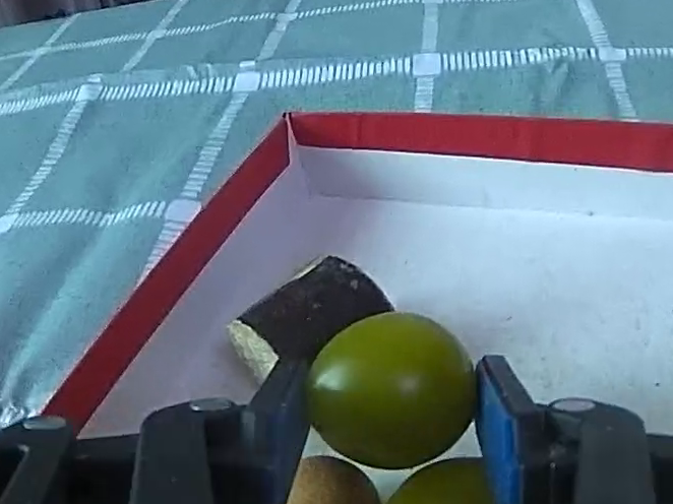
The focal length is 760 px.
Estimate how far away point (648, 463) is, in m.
0.084
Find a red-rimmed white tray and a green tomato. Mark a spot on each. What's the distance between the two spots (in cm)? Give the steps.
Red-rimmed white tray: at (662, 271), depth ≈ 22.7 cm
Green tomato: at (391, 386), depth ≈ 13.7 cm
Offset across the image ≈ 8.5 cm
Depth offset = 22.7 − 13.7 = 9.0 cm
Distance = √(offset across the image² + depth offset²) = √(8.5² + 9.0²) = 12.4 cm
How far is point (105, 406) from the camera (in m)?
0.185
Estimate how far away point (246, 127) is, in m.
0.342
